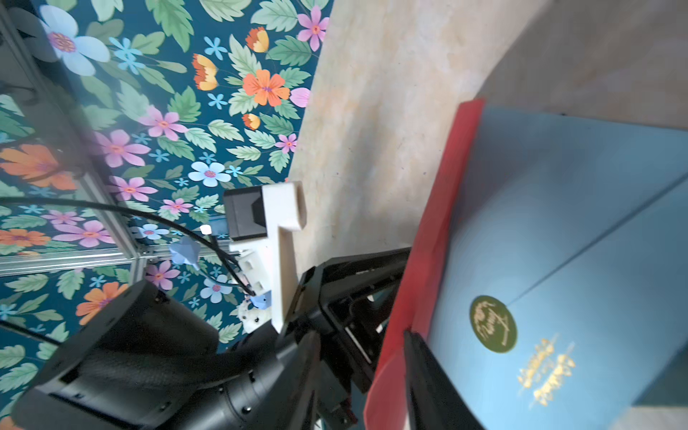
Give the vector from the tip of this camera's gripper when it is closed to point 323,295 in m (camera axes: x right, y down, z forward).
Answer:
(-0.018, -0.004, 0.047)

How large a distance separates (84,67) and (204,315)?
0.644 m

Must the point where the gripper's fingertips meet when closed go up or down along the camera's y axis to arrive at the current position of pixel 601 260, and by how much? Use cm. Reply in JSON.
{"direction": "up", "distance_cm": 3.2}

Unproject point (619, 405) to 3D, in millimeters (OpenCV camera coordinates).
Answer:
(100, 69, 90)

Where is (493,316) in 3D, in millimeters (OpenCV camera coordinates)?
(71, 50, 121)

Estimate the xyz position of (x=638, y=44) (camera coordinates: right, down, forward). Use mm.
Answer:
(110, -60, 92)

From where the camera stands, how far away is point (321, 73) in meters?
0.400

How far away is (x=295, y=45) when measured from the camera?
424mm

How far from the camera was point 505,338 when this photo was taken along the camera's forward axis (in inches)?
4.67

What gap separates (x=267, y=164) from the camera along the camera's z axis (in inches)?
24.88

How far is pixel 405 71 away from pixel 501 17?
0.084 meters

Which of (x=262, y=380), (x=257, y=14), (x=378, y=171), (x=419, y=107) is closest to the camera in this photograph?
(x=262, y=380)

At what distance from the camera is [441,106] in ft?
0.580

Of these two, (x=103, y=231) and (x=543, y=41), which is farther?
(x=103, y=231)

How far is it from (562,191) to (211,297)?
0.900 m

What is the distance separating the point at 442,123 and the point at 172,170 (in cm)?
63.8

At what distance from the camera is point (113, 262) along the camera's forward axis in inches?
27.37

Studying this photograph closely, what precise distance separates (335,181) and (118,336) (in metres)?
0.268

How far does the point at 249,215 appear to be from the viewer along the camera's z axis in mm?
139

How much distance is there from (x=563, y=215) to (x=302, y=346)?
118 millimetres

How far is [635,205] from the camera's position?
0.087 m

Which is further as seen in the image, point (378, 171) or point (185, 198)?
point (185, 198)

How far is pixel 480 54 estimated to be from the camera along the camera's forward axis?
14.9 centimetres

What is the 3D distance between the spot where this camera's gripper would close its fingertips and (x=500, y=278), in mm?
78

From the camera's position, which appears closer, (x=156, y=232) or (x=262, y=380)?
(x=262, y=380)

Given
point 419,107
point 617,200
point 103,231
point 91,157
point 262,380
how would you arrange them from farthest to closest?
point 103,231, point 91,157, point 419,107, point 262,380, point 617,200

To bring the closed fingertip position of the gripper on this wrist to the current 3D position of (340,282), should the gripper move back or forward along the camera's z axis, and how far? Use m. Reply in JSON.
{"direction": "forward", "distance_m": 0.057}
